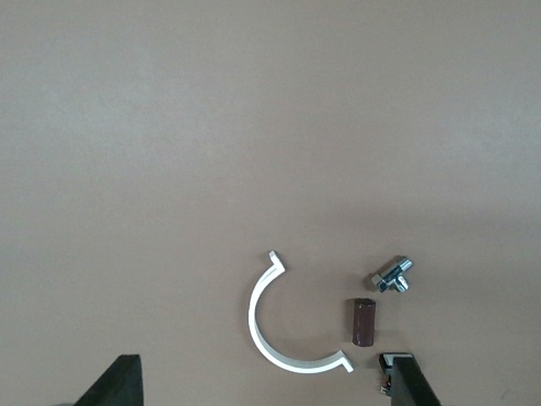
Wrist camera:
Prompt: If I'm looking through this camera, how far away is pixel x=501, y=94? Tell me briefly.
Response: About 22.0in.

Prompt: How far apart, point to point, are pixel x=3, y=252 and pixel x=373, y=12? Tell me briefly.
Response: It comes to 22.8in.

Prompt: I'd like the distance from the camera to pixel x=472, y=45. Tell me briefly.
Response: Pixel x=472, y=45 sits about 21.8in away.

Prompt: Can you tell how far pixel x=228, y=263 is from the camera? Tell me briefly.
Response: Close to 22.8in.

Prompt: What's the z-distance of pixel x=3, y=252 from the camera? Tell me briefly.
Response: 22.7in or so.

